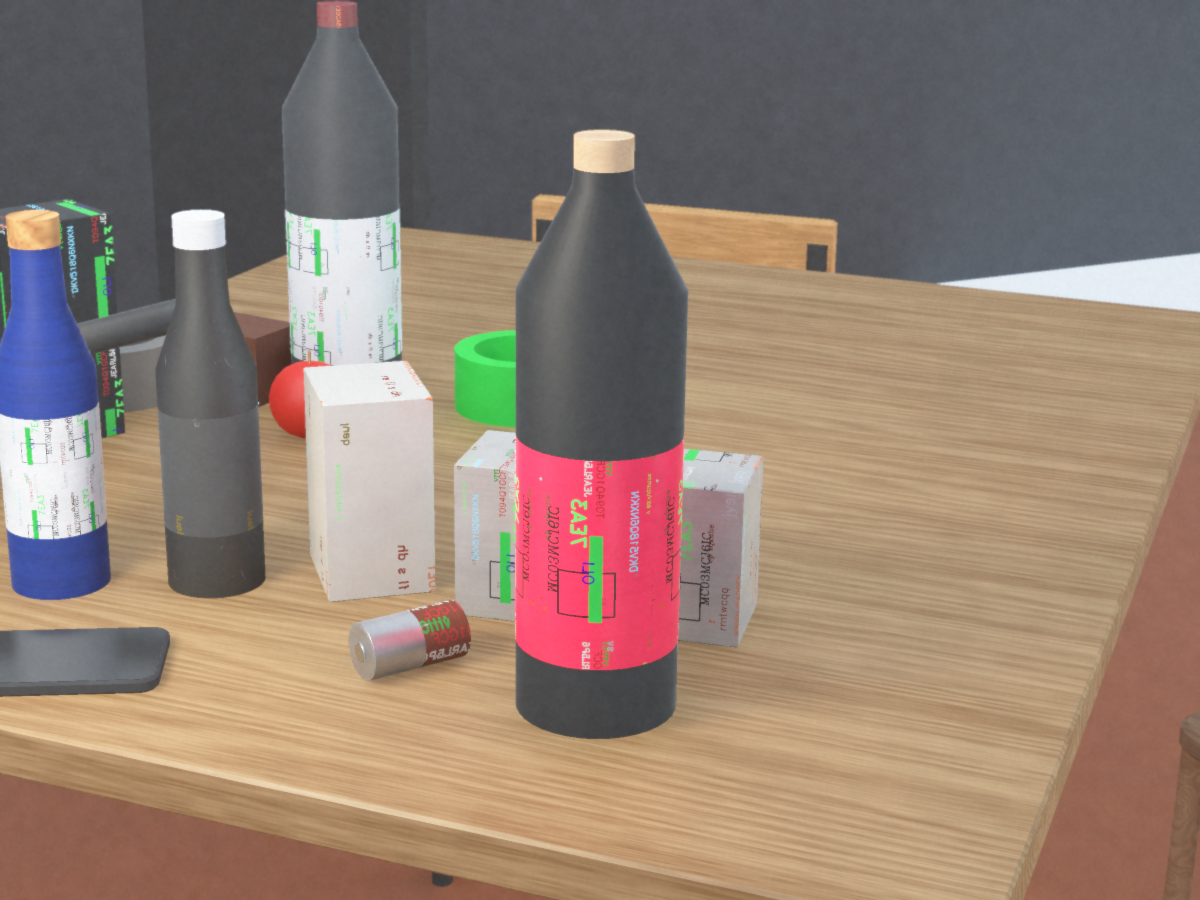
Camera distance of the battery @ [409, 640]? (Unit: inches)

About 43.5 inches

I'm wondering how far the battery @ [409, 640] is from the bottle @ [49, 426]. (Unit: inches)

About 10.2 inches

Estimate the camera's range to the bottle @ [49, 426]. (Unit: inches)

About 46.3 inches

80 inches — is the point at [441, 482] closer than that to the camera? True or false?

True

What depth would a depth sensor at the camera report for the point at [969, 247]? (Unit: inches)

About 227.3 inches

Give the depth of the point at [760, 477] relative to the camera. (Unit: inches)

About 46.6 inches

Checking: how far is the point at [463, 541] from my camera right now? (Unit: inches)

About 46.5 inches

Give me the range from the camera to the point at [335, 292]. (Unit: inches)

About 60.2 inches

